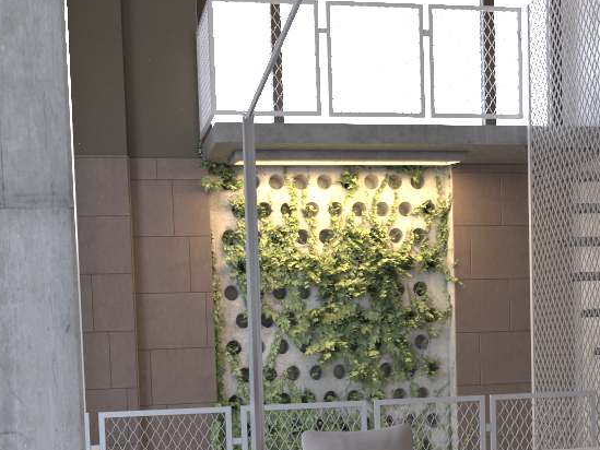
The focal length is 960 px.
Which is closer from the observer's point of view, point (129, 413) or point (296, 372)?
point (129, 413)

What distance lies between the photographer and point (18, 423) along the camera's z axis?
1.51 metres

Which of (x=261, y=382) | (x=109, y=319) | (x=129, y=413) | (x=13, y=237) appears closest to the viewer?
(x=13, y=237)

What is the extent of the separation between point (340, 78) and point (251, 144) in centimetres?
393

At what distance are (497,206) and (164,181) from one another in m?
3.16

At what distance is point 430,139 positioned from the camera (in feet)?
27.7

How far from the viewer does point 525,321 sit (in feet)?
30.5

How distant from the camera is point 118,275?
27.7 feet

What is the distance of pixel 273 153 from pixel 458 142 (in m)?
1.57

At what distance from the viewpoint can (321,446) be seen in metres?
4.43

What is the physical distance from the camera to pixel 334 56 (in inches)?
372

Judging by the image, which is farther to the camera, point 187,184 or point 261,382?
point 187,184

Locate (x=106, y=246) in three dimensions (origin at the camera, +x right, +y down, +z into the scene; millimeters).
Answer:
(-1689, 184, 8448)

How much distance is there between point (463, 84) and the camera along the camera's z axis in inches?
382

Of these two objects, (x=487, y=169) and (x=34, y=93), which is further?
(x=487, y=169)

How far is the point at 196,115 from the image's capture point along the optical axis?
8.92 m

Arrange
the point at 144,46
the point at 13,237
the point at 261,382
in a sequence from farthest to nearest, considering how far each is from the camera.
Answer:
the point at 144,46 → the point at 261,382 → the point at 13,237

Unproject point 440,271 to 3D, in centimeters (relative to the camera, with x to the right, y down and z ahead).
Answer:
(136, 45, 937)

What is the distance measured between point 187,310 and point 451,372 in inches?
103

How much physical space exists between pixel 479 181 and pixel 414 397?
2.12 m

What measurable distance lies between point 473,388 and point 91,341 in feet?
11.9

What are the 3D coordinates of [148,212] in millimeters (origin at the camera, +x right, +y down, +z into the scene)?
(-1354, -107, 8691)

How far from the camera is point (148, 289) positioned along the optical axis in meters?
8.59
